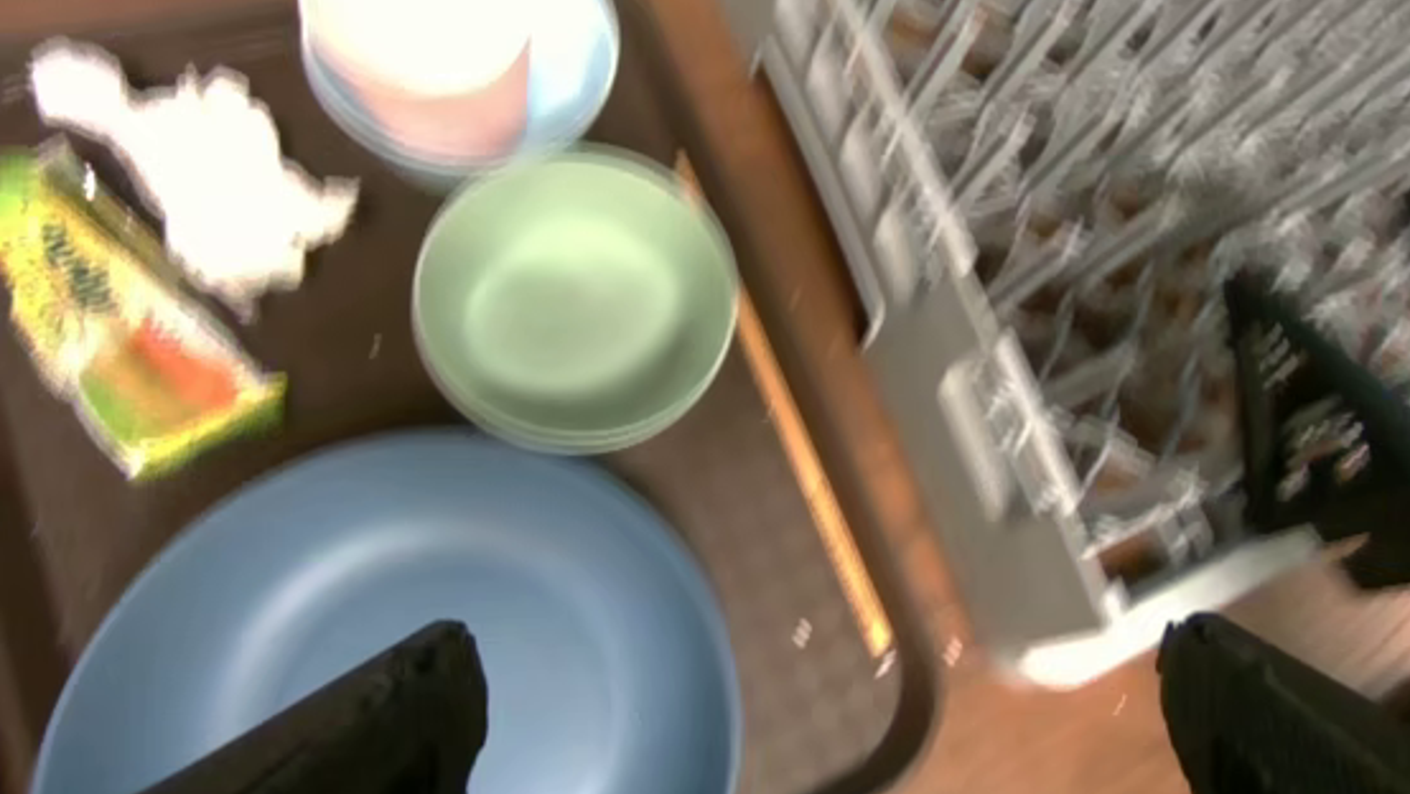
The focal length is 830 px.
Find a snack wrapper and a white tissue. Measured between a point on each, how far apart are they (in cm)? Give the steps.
Snack wrapper: pixel (136, 357), depth ≈ 30.5 cm
White tissue: pixel (248, 215), depth ≈ 31.8 cm
Difference in the image plane ≈ 6.5 cm
Depth difference = 31.8 − 30.5 = 1.3 cm
Straight-line distance = √(difference in the image plane² + depth difference²) = √(6.5² + 1.3²) = 6.6 cm
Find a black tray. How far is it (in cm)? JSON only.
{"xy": [830, 660], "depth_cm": 34.9}
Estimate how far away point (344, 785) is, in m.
0.07
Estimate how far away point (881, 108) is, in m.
0.32
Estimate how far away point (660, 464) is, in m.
0.35
